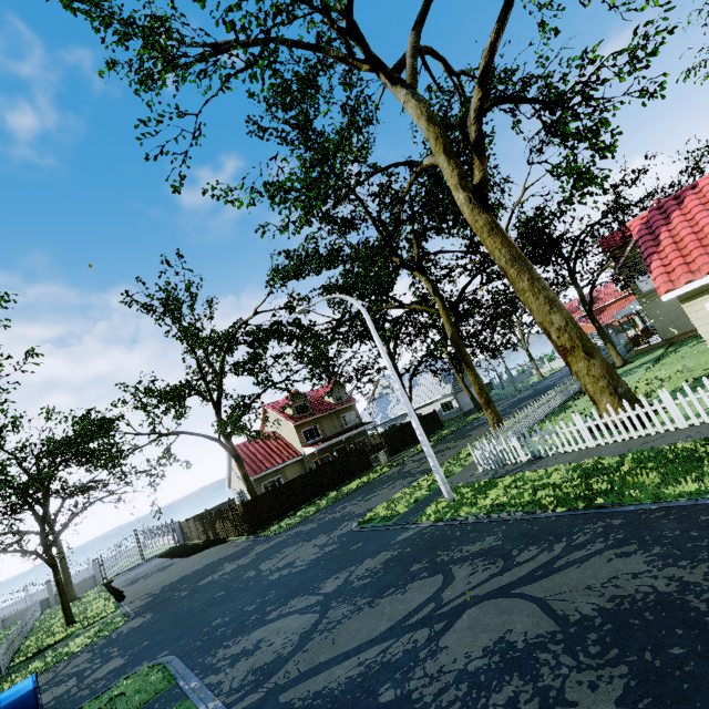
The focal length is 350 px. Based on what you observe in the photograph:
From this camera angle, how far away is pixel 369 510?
16266 millimetres

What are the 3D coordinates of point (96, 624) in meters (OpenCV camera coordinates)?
(-12.60, 13.20, 17.34)

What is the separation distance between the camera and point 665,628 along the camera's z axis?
4.09 metres

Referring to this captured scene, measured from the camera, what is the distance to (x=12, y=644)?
17.6 metres

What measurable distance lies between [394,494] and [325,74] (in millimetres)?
24732

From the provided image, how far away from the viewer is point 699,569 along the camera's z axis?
4.73m

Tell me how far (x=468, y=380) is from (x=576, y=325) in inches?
1299

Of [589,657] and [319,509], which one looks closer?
[589,657]

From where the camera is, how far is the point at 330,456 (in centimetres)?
3459

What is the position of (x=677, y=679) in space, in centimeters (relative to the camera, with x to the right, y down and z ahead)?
(319, 322, 351)

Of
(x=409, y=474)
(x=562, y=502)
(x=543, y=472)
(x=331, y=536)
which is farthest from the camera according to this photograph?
(x=409, y=474)

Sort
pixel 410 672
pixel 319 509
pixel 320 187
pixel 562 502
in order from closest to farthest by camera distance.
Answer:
pixel 410 672, pixel 562 502, pixel 320 187, pixel 319 509

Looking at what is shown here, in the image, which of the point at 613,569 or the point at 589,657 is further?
the point at 613,569

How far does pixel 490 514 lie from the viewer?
31.4ft

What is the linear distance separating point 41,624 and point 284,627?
27453 millimetres

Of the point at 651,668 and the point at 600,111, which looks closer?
the point at 651,668

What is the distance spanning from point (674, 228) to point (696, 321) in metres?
3.77

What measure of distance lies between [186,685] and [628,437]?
41.9 ft

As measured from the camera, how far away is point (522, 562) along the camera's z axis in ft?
22.1

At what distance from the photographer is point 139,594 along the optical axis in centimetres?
2048

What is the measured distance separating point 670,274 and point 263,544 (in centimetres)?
2162

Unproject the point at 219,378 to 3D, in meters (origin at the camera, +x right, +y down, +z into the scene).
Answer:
(-10.70, 1.89, 28.19)

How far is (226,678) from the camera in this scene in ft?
23.7
